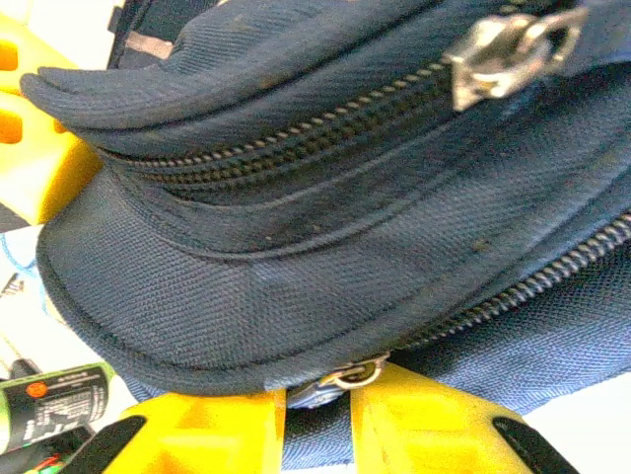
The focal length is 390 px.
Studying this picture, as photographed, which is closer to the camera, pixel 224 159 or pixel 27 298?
pixel 224 159

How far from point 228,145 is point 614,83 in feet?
0.208

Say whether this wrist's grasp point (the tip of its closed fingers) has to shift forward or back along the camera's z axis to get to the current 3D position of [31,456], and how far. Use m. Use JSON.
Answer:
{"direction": "forward", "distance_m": 0.267}

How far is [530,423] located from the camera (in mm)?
171

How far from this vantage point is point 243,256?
7.4cm

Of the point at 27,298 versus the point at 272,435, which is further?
the point at 27,298

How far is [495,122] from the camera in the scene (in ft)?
0.214

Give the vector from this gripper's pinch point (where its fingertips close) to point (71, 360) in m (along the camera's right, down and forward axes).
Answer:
(-0.249, 0.093, 0.298)

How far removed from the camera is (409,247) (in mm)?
69

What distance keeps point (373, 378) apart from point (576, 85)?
0.062 metres

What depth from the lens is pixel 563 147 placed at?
6.4 centimetres

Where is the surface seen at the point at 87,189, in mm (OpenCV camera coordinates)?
(-62, -13, 105)

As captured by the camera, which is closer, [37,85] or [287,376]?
[287,376]

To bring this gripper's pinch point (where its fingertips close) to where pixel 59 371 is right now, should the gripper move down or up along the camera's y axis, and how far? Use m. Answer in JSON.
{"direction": "down", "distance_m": 0.080}

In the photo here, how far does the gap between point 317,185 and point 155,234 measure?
0.119ft

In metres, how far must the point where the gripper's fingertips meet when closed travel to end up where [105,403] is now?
0.324

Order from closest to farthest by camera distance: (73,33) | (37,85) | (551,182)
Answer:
(551,182)
(37,85)
(73,33)

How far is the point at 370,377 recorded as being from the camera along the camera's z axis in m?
0.075

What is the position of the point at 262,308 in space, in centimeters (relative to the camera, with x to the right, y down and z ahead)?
(-0.9, 1.3, 7.0)

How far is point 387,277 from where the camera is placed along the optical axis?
0.069 metres

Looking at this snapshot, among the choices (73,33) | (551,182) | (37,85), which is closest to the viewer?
(551,182)

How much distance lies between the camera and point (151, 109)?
0.063 meters

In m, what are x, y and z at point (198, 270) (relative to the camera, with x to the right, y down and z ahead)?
(-0.023, 0.006, 0.076)

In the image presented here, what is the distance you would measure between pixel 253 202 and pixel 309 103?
0.066 ft

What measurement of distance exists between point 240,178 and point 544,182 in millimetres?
52

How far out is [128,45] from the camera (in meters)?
0.213
